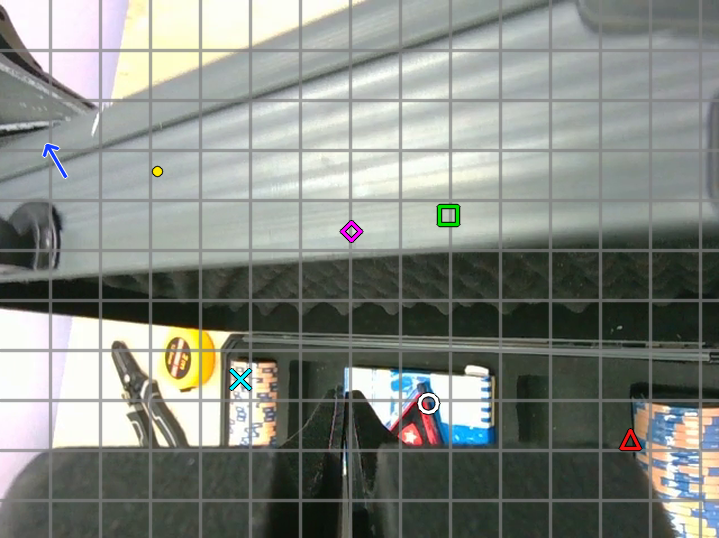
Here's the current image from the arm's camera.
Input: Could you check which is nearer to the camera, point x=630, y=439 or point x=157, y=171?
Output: point x=157, y=171
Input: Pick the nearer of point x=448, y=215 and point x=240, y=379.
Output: That would be point x=448, y=215.
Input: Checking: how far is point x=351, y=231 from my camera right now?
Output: Roughly 6.3 cm from the viewpoint.
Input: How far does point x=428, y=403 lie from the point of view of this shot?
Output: Around 26.4 cm.
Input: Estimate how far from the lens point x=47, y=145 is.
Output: Looks like 11.8 cm.
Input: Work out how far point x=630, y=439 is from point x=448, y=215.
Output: Best guess: 21.8 cm.
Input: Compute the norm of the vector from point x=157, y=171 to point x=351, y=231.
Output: Best guess: 5.1 cm.
